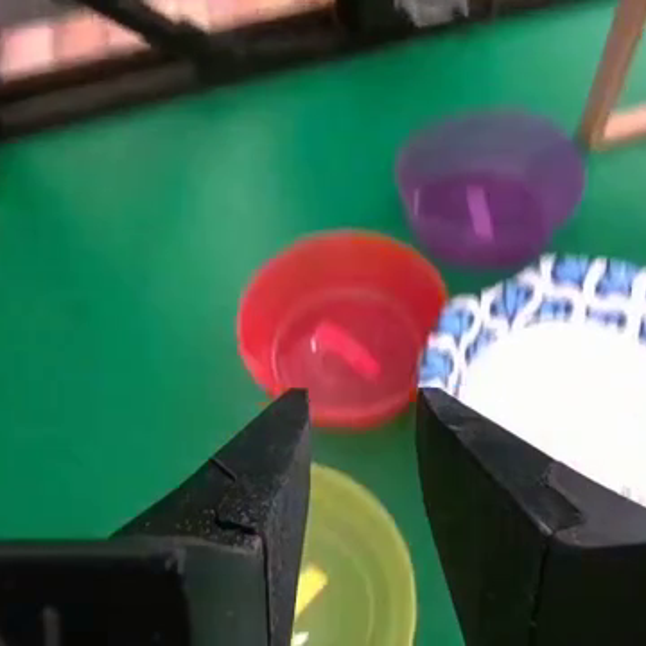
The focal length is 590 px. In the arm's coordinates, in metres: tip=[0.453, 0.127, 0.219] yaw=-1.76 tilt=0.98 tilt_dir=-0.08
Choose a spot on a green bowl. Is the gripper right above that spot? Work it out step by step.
Green bowl: at (356, 611)
Going straight down, the gripper lands at: (416, 612)
Error right in the image ≈ -0.029 m
Error up in the image ≈ 0.003 m
Image right, in the arm's axes = (cos(yaw), sin(yaw)) = (cos(-1.76), sin(-1.76)) = (-0.188, -0.982)
Image up, in the arm's axes = (-sin(yaw), cos(yaw)) = (0.982, -0.188)
Move = error right × image right + error up × image up = -0.029 × (-0.188, -0.982) + 0.003 × (0.982, -0.188) = (0.008, 0.028) m
Goal = tip + move = (0.453, 0.127) + (0.008, 0.028) = (0.461, 0.155) m
Length of the move = √(0.008² + 0.028²) = 0.029 m
Lined up (within 0.02 m)? 0.029 ≥ 0.02, so no
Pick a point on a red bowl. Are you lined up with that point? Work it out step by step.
Red bowl: at (341, 304)
Going straight down, the gripper lands at: (416, 612)
Error right in the image ≈ -0.030 m
Error up in the image ≈ 0.179 m
Image right, in the arm's axes = (cos(yaw), sin(yaw)) = (cos(-1.76), sin(-1.76)) = (-0.188, -0.982)
Image up, in the arm's axes = (-sin(yaw), cos(yaw)) = (0.982, -0.188)
Move = error right × image right + error up × image up = -0.030 × (-0.188, -0.982) + 0.179 × (0.982, -0.188) = (0.181, -0.004) m
Goal = tip + move = (0.453, 0.127) + (0.181, -0.004) = (0.634, 0.123) m
Length of the move = √(0.181² + (-0.004)²) = 0.181 m
Lined up (within 0.02 m)? 0.181 ≥ 0.02, so no
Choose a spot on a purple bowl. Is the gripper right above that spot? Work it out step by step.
Purple bowl: at (488, 171)
Going straight down, the gripper lands at: (416, 612)
Error right in the image ≈ 0.078 m
Error up in the image ≈ 0.283 m
Image right, in the arm's axes = (cos(yaw), sin(yaw)) = (cos(-1.76), sin(-1.76)) = (-0.188, -0.982)
Image up, in the arm's axes = (-sin(yaw), cos(yaw)) = (0.982, -0.188)
Move = error right × image right + error up × image up = 0.078 × (-0.188, -0.982) + 0.283 × (0.982, -0.188) = (0.263, -0.130) m
Goal = tip + move = (0.453, 0.127) + (0.263, -0.130) = (0.716, -0.003) m
Length of the move = √(0.263² + (-0.130)²) = 0.293 m
Lined up (within 0.02 m)? 0.293 ≥ 0.02, so no
